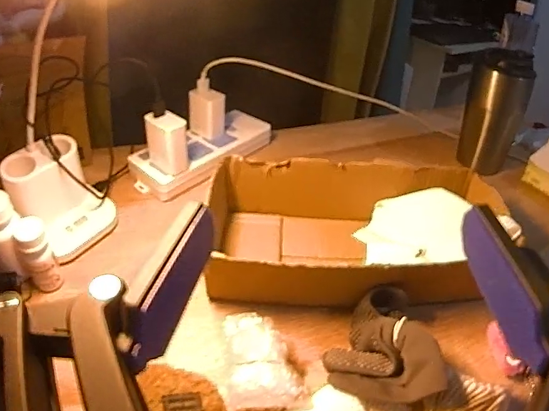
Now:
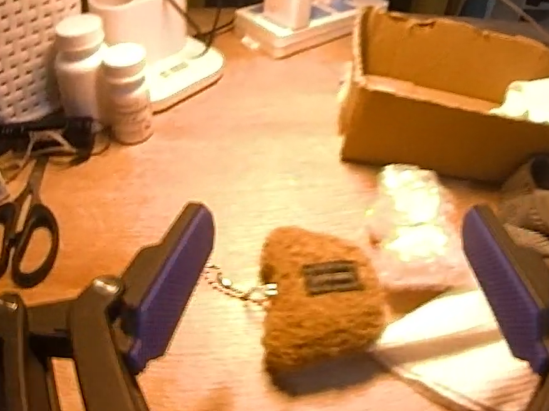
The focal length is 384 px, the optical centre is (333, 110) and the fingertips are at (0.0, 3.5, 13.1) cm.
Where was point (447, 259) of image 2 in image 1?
[276, 390]
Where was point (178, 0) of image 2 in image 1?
[70, 165]
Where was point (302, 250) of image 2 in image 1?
[162, 384]
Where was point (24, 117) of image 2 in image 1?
out of view
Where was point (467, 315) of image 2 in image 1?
out of view
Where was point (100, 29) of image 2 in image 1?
[8, 206]
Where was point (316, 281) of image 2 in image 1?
[170, 407]
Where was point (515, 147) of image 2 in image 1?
[356, 282]
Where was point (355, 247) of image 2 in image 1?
[204, 380]
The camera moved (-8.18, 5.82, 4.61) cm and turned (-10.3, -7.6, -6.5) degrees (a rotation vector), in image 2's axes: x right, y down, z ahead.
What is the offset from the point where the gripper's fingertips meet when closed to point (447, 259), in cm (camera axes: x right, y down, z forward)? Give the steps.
Match in image 1: (276, 390)
Lens distortion: too large to triangulate
Estimated depth: about 17.3 cm
Right of the camera: about 5.7 cm
Down from the camera: about 7.4 cm
From the fingertips = (right, down, depth) - fingertips = (5.7, 7.4, 17.3) - (0.0, 3.5, 13.1) = (5.7, 3.9, 4.2) cm
Between the fingers? no
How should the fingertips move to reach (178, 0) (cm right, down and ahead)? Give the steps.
Match in image 1: (70, 165)
Lens distortion: too large to triangulate
Estimated depth: about 28.7 cm
Right of the camera: about -12.7 cm
Down from the camera: about -9.0 cm
From the fingertips = (right, down, depth) - fingertips = (-12.7, -9.0, 28.7) - (0.0, 3.5, 13.1) = (-12.7, -12.5, 15.6) cm
Between the fingers? no
